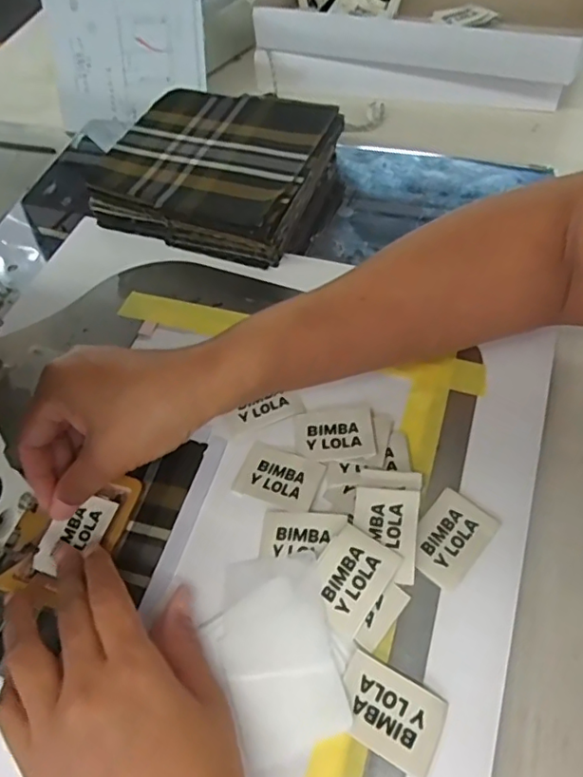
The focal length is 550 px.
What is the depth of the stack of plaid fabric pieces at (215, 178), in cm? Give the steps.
Edge pixels: (111, 148), (310, 201)
Actual span: about 17.3 cm
Span in pixels = sqrt((310 - 111)^2 + (201 - 148)^2) = 206 px
Depth = focal length * actual span / span in pixels = 550 * 17.3 / 206 = 46.2 cm
